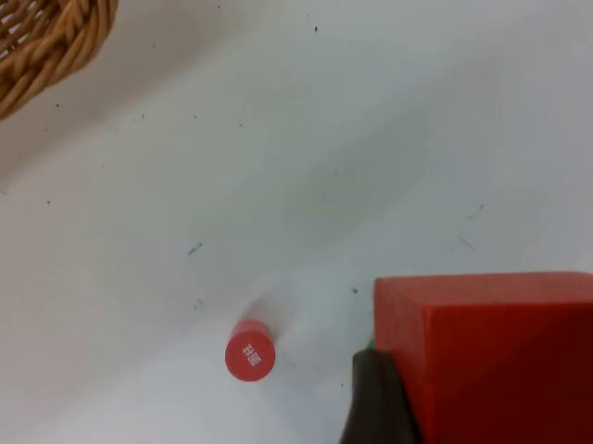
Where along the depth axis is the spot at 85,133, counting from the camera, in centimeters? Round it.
roughly 37 cm
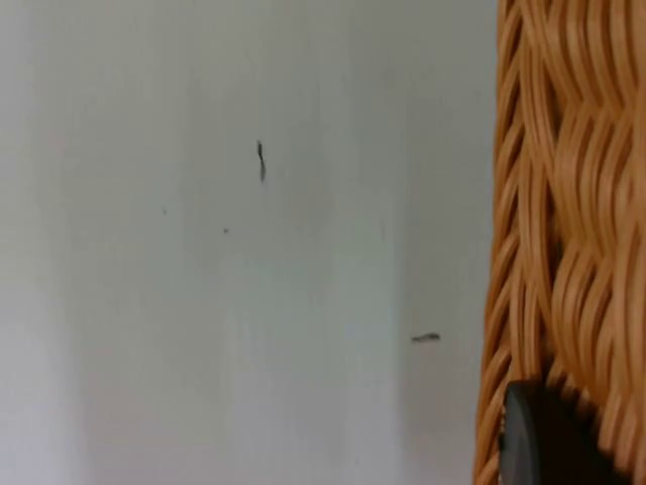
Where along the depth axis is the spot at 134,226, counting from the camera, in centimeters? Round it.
roughly 20 cm
